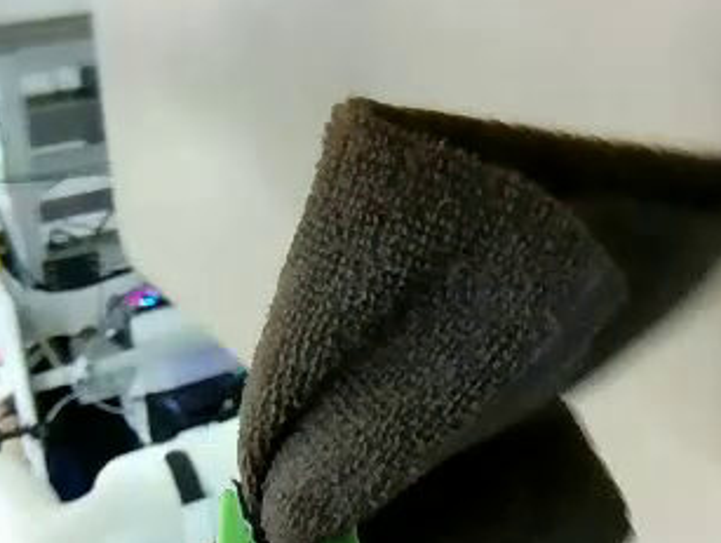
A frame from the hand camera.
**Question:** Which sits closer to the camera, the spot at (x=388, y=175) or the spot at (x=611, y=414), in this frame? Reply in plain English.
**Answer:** The spot at (x=388, y=175), I think.

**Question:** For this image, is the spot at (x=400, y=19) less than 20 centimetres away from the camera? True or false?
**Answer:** false

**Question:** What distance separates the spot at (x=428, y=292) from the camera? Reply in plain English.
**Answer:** Approximately 11.9 centimetres.

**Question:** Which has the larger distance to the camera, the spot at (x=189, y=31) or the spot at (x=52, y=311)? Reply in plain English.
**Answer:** The spot at (x=52, y=311) is the farther one.

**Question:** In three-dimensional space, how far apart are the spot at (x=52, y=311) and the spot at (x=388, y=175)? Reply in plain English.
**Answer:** That's roughly 241.9 centimetres.

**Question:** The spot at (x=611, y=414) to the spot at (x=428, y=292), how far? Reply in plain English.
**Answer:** I get 27.1 centimetres.

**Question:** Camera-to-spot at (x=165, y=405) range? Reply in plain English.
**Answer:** Roughly 241.6 centimetres from the viewpoint.

